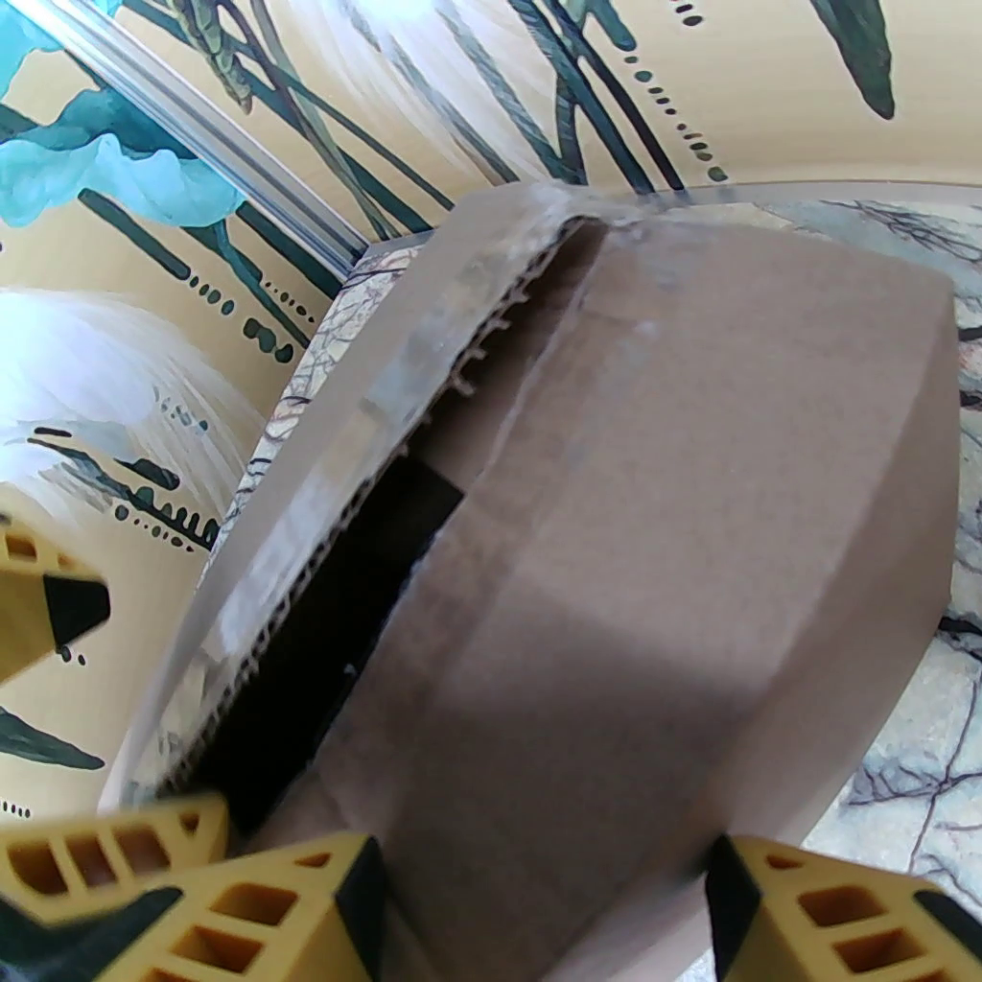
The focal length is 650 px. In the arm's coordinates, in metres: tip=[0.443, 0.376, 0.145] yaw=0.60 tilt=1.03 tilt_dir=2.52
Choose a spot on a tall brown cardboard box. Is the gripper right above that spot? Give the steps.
Tall brown cardboard box: at (675, 605)
Where the gripper would land: (566, 817)
Error right in the picture ≈ 0.025 m
Error up in the picture ≈ 0.026 m
Picture right, in the arm's axes = (cos(yaw), sin(yaw)) = (cos(0.60), sin(0.60)) = (0.825, 0.565)
Picture up, in the arm's axes = (-sin(yaw), cos(yaw)) = (-0.565, 0.825)
Move = error right * picture right + error up * picture up = 0.025 * (0.825, 0.565) + 0.026 * (-0.565, 0.825) = (0.006, 0.036) m
Target = tip + move = (0.443, 0.376) + (0.006, 0.036) = (0.449, 0.412) m
Length of the move = sqrt(0.006^2 + 0.036^2) = 0.036 m
Lined up (within 0.02 m)? 0.036 >= 0.02, so no
